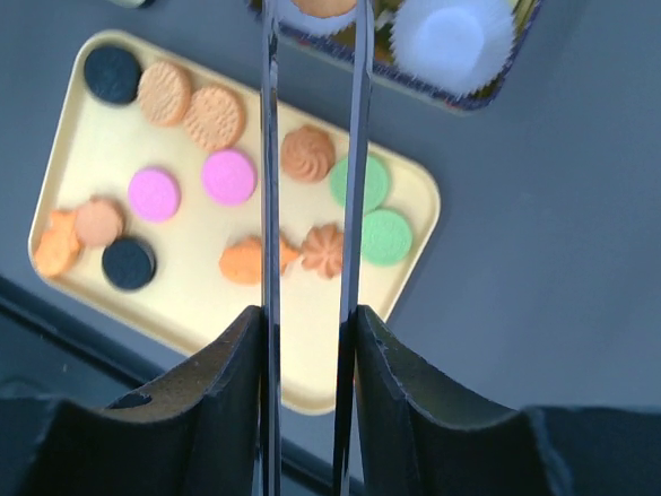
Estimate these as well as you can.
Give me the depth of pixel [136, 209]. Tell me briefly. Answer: Maybe 36.3 cm.
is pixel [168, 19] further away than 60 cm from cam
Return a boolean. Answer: false
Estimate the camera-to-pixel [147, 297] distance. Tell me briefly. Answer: It's 38.4 cm away.
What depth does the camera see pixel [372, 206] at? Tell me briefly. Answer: Somewhere near 33.2 cm.
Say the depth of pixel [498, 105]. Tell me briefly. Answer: The depth is 31.5 cm.
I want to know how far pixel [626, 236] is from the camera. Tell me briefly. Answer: Maybe 31.7 cm.
